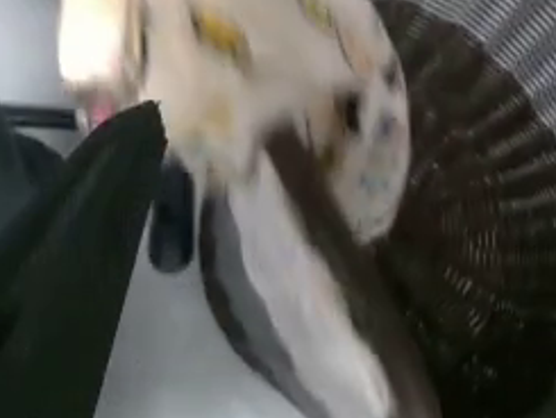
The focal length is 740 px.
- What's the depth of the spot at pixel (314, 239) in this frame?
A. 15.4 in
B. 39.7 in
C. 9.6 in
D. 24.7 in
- C
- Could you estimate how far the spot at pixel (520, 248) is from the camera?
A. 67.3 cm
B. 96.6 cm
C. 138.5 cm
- A
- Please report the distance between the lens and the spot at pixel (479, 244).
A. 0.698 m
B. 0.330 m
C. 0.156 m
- A
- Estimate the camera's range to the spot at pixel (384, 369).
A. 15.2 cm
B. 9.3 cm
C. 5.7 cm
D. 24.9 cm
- D
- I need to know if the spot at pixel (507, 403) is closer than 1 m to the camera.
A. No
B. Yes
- B
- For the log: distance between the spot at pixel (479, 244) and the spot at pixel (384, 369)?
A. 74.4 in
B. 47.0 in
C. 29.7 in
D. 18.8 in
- D
